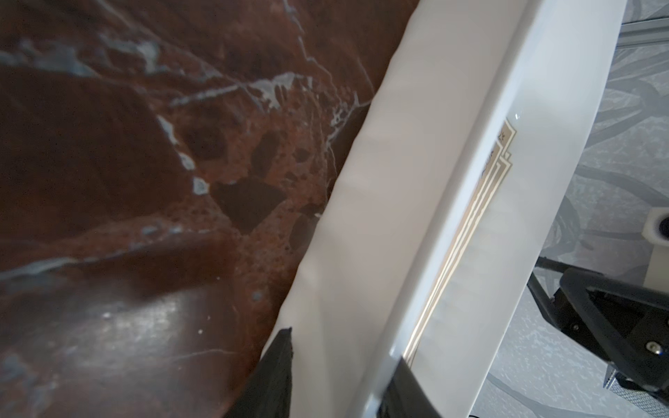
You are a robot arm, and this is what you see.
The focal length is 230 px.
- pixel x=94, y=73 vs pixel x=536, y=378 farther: Pixel x=536, y=378.
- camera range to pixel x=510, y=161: 20.6 centimetres.
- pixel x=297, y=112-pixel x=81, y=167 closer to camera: Pixel x=81, y=167.
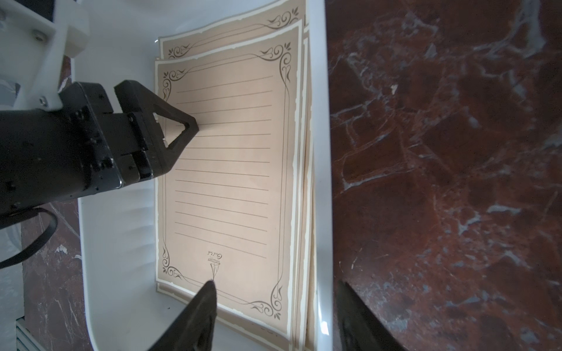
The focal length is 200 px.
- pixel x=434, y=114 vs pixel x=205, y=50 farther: Pixel x=205, y=50.
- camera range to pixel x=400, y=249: 14.8 centimetres.
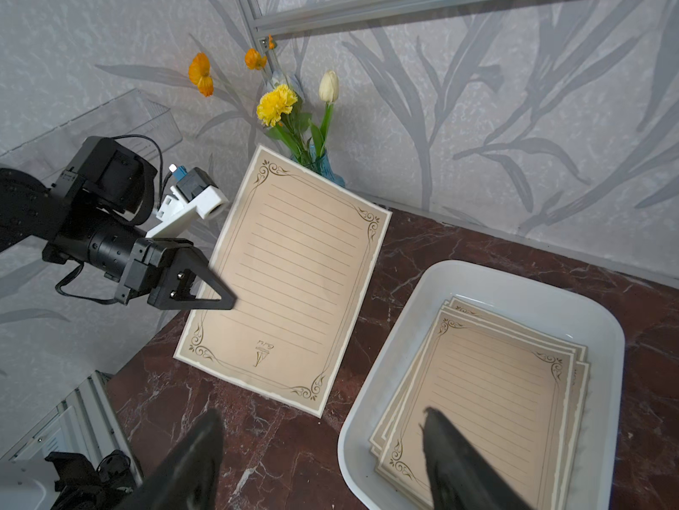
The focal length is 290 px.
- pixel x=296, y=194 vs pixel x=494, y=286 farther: Pixel x=494, y=286.
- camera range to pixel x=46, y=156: 44.9 centimetres.
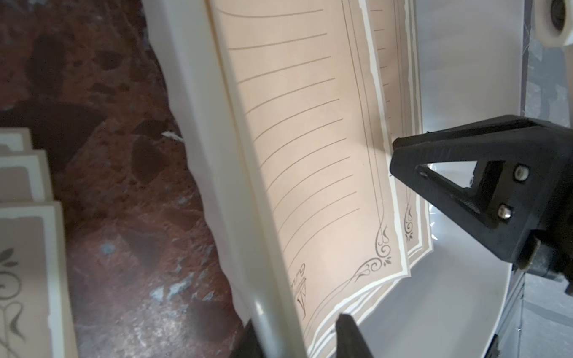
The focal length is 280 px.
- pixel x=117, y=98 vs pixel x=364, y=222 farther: Pixel x=364, y=222.
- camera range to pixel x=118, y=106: 11.4 centimetres.
